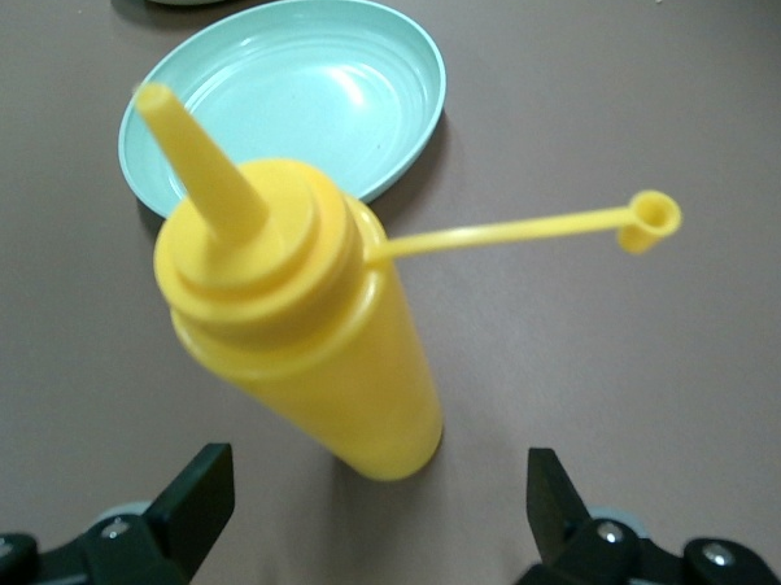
Best lateral move for the gripper to clear the mint-green plate @ x=327, y=82: right.
Along the image's vertical axis, the yellow bottle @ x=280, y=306 is displaced from the mint-green plate @ x=327, y=82 in this direction: down.
With the mint-green plate @ x=327, y=82 as reference, camera depth of the yellow bottle: closer.
